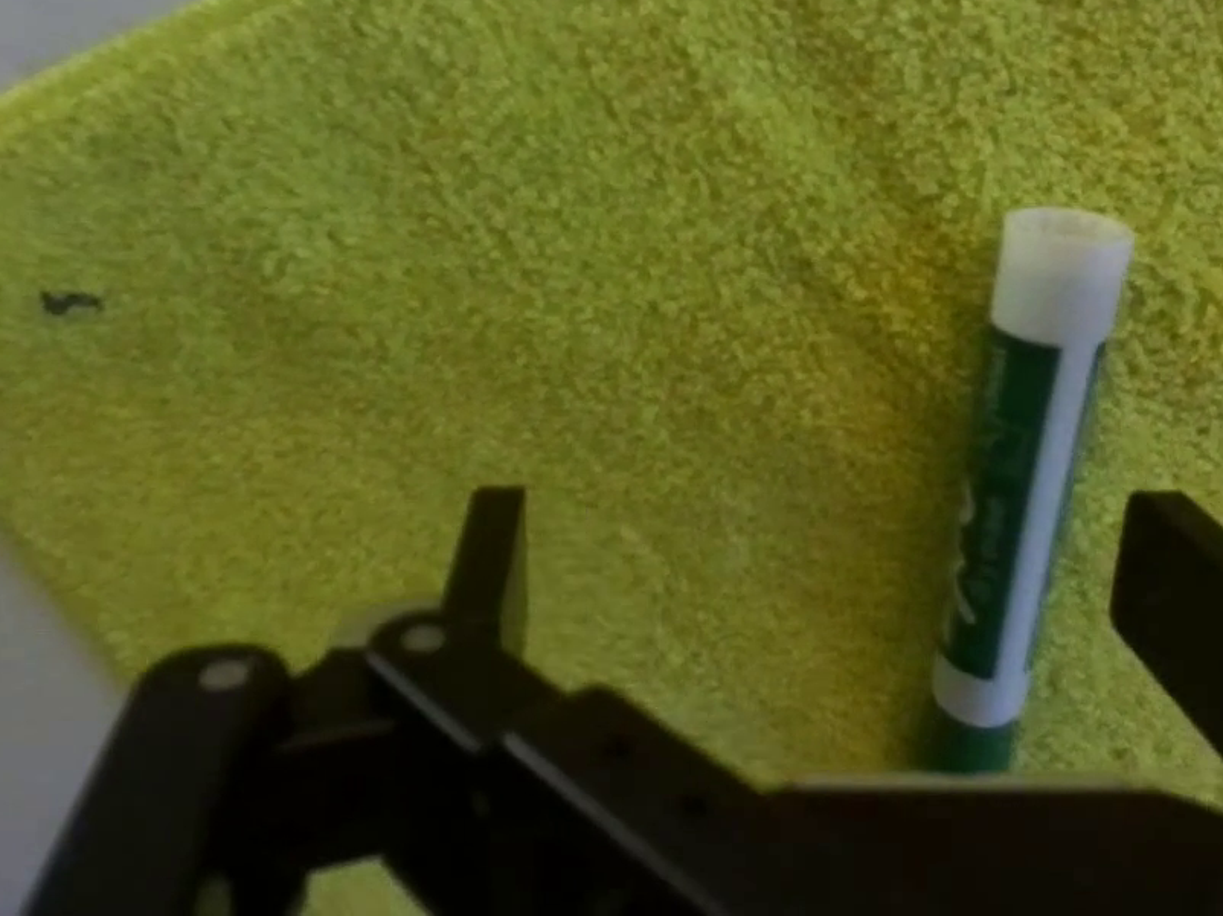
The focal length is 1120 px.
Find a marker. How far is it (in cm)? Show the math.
Pixel: (1022, 488)
Endpoints: (965, 483), (1071, 501)
Size in the image = √((1071 − 965)² + (501 − 483)²) = 108 px
Physical size ≈ 1.7 cm
Distance from the camera = focal length × physical size / size in the image = 1120 × 1.7 / 108 = 17.6 cm
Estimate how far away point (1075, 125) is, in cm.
17.8
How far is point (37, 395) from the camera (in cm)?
21.3
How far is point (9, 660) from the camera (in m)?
0.244
